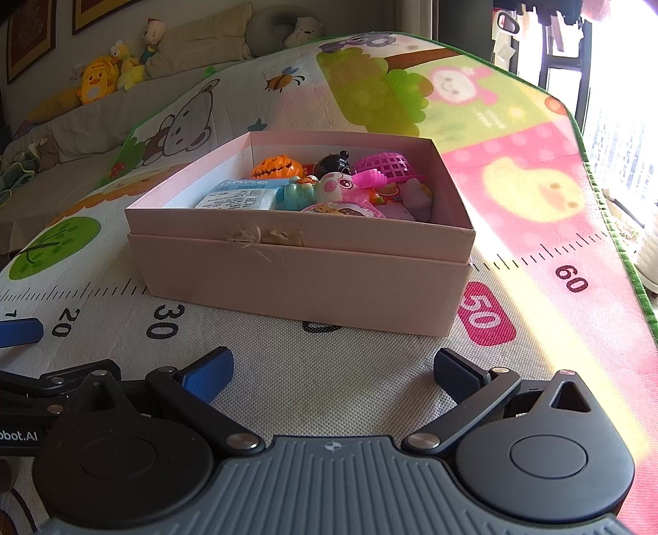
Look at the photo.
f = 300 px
Does the spot at [175, 268] sit beyond the 11 centimeters mark from the camera? (yes/no)

yes

Does the spot at [244, 304] sit beyond the 40 centimeters mark from the camera? (yes/no)

no

Does the spot at [376, 425] sit beyond the 5.6 centimeters mark from the camera? (yes/no)

yes

Does the spot at [212, 273] sit beyond the 13 centimeters mark from the camera? (yes/no)

yes

Does the spot at [158, 256] sit beyond the 30 centimeters mark from the camera? (yes/no)

no

Does the spot at [307, 216] sit beyond the 7.1 centimeters mark from the camera? (yes/no)

yes

